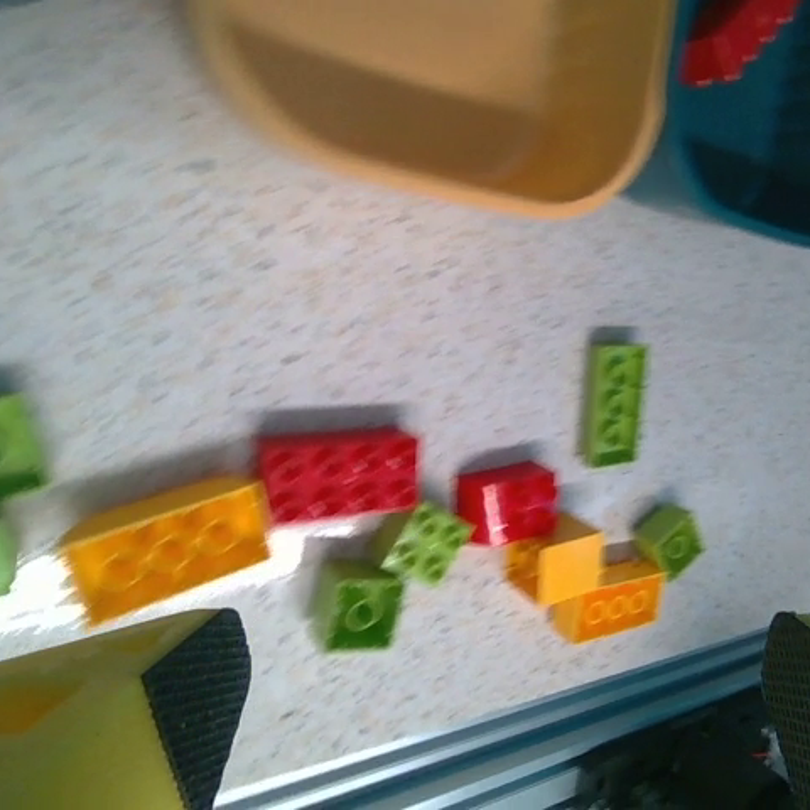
If a spotlight sweeping sideways lit the red brick at pixel x=338, y=475 first and then the metal rail at pixel x=631, y=692, which way was it moving, right or left?
A: left B: right
Answer: B
Suppose a depth-based mist overlay is applied to the picture. Which of the red brick at pixel x=338, y=475 or the metal rail at pixel x=631, y=692 would be hidden more by the mist?
A: the metal rail B: the red brick
Answer: A
If the metal rail at pixel x=631, y=692 were turned to face away from the red brick at pixel x=338, y=475, which way would it face in the image, right or left?
A: left B: right
Answer: B
Cropping away the upper part of the picture bit by bit, which of the red brick at pixel x=338, y=475 or the metal rail at pixel x=631, y=692 is the last to remain?
A: the metal rail B: the red brick
Answer: A
If a horizontal line sweeps up the photo from its bottom edge, which would it touch first, the red brick at pixel x=338, y=475 or the metal rail at pixel x=631, y=692?
A: the red brick B: the metal rail
Answer: B
